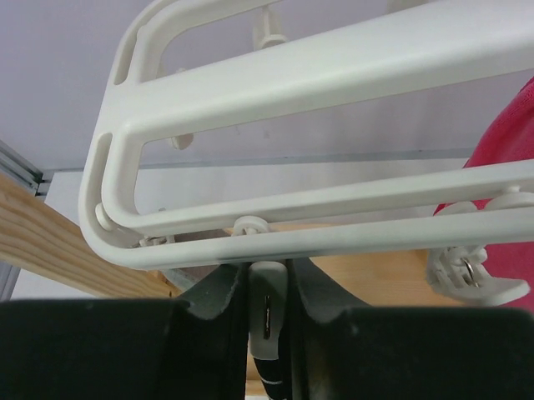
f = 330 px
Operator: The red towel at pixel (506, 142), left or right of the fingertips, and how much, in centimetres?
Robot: Right by 20.9 centimetres.
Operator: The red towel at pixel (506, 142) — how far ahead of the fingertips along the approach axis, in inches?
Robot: 5.6 inches.
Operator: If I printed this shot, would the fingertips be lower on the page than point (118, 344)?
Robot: No.
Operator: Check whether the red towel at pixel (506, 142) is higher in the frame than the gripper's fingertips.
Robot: Yes.
